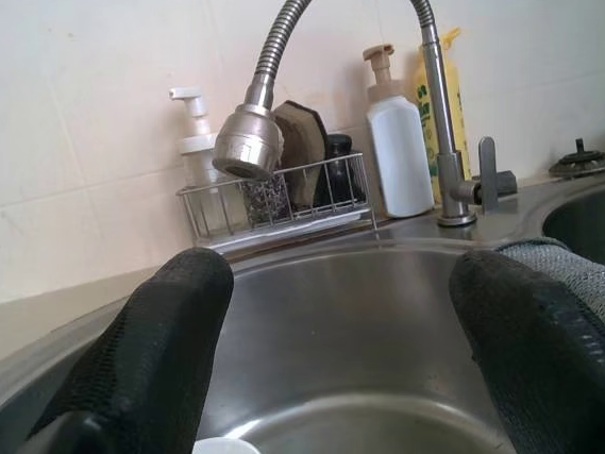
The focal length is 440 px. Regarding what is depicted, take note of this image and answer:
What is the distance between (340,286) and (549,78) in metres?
0.393

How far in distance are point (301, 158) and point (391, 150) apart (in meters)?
0.104

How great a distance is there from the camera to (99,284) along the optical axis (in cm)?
51.1

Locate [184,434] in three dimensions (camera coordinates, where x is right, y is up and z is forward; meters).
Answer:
(-0.020, -0.035, 0.074)

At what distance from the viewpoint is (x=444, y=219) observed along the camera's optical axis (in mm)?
445

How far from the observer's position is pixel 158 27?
488mm

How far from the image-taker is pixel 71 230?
51.7 centimetres

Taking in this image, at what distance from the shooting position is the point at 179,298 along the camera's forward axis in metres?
0.077

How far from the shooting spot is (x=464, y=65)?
530 mm

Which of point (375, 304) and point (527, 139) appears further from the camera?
point (527, 139)

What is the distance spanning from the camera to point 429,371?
42.1cm

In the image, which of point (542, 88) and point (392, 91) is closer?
point (392, 91)

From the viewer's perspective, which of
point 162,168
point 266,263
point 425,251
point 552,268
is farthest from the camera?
point 162,168

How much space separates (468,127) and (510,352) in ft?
1.717

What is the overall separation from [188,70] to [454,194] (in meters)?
0.327

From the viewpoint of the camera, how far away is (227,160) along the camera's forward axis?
0.856 feet

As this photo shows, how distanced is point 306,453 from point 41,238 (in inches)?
15.08

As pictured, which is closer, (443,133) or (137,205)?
(443,133)

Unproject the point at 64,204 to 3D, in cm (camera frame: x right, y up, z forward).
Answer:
(-27.7, 2.6, 51.1)

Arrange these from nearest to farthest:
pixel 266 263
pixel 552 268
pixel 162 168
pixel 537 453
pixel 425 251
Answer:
1. pixel 537 453
2. pixel 552 268
3. pixel 425 251
4. pixel 266 263
5. pixel 162 168

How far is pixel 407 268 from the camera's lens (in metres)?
0.416

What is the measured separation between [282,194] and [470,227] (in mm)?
198

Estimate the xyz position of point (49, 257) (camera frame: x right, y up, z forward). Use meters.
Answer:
(-0.299, -0.036, 0.519)
